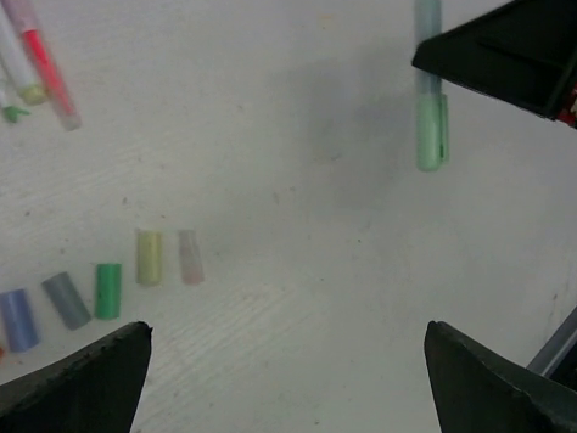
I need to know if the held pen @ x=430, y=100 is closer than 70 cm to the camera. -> Yes
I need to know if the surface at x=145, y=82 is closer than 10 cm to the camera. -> No
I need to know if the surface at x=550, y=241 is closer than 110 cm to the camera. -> Yes
